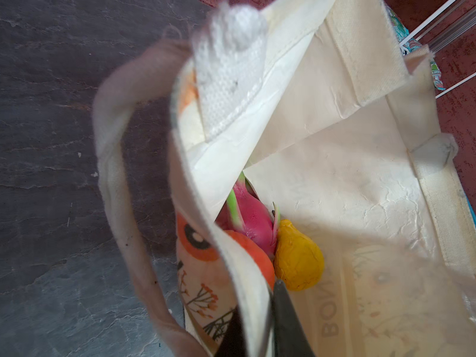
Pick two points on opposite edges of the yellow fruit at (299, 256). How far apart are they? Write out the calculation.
Physical size ≈ 6.0 cm
Edge pixels: (275, 253), (323, 259)
Apparent size = √((323 - 275)² + (259 - 253)²) = 48 px
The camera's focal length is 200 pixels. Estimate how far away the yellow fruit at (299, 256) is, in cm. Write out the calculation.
Distance from the camera = focal length · physical size / apparent size = 200 · 6.0 / 48 = 25.0 cm
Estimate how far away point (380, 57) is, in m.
0.130
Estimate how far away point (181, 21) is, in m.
0.402
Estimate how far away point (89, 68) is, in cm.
28.6
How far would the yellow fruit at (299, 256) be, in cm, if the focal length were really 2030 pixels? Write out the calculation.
Distance from the camera = focal length · physical size / apparent size = 2030 · 6.0 / 48 = 253.8 cm
